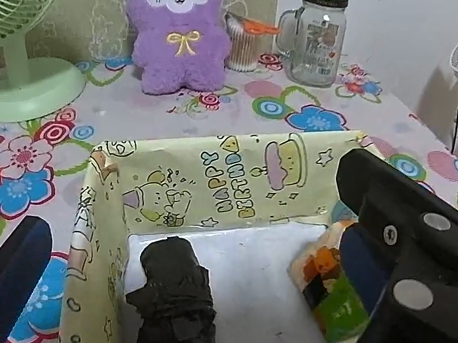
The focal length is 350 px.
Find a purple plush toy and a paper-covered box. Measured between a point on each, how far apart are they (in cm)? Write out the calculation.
Purple plush toy: at (178, 29), depth ≈ 45.2 cm
Paper-covered box: at (99, 268), depth ≈ 16.6 cm
Gap in the image plane ≈ 19.8 cm
Depth gap = 45.2 − 16.6 = 28.6 cm
Total distance = √(gap in the image plane² + depth gap²) = √(19.8² + 28.6²) = 34.8 cm
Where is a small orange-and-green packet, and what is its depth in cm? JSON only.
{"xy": [332, 285], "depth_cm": 19.1}
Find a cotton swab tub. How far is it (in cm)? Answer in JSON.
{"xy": [243, 46], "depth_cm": 52.4}
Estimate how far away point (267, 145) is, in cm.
23.1
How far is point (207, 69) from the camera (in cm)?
47.2
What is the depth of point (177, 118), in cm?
43.4
